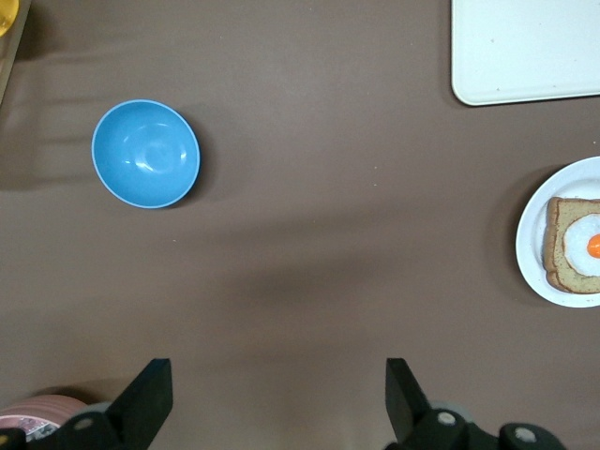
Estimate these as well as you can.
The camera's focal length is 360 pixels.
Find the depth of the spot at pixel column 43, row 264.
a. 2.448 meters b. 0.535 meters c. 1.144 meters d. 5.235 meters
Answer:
b.
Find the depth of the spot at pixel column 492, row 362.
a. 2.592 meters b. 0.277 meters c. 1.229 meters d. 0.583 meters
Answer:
d.
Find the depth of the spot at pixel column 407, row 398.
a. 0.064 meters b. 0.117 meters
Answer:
b.
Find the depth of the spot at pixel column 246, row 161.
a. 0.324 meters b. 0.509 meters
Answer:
b.
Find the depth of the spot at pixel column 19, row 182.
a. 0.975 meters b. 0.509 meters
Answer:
b.
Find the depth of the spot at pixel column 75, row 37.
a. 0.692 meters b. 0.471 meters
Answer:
b.
